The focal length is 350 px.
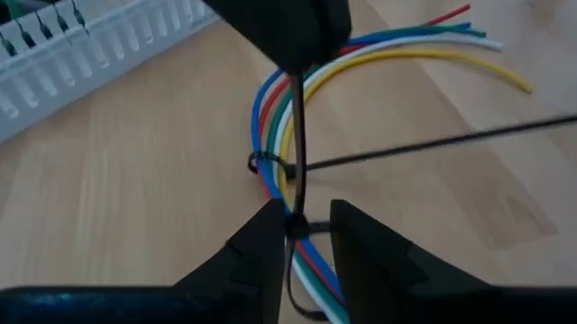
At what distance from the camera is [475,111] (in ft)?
0.81

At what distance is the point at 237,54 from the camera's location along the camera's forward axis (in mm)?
293

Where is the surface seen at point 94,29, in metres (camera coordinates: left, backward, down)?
(0.138, -0.240, -0.095)

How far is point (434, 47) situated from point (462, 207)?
0.519ft

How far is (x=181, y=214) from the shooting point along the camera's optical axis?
0.20 meters

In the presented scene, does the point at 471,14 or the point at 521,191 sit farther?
the point at 471,14

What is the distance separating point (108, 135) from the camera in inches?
9.30

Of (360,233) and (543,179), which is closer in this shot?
(360,233)

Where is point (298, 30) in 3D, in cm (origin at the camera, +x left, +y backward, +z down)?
(-0.2, -6.6, -2.5)

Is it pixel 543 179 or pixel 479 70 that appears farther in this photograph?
pixel 479 70

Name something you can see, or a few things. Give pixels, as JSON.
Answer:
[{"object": "cables", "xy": [388, 54]}]

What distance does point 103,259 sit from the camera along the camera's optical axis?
0.18 meters

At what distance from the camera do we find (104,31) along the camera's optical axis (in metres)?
0.25

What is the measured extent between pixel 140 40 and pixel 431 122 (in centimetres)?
23.2

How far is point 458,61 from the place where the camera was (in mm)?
283

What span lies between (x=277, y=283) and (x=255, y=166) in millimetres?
142

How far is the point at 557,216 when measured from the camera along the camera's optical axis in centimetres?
19.6

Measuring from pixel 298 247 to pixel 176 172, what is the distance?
0.300 feet
